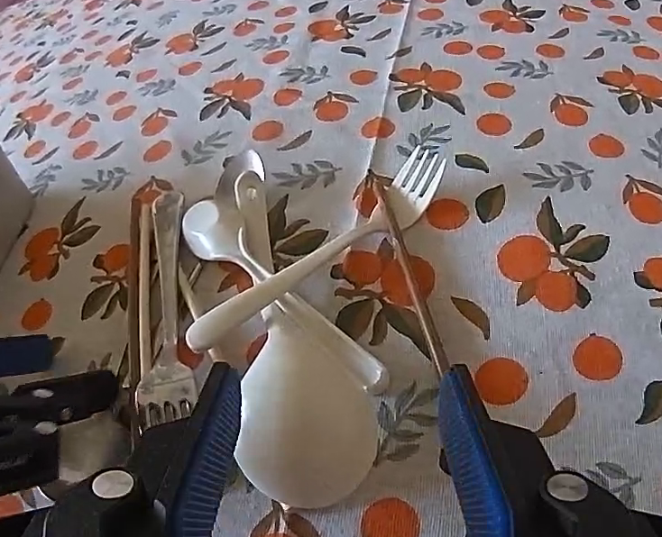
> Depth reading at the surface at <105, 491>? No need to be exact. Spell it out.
Seven centimetres.
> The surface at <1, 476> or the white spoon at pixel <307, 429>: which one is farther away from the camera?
The white spoon at pixel <307, 429>.
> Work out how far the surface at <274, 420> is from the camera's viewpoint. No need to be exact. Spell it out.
Nineteen centimetres.
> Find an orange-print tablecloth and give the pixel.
<658, 141>
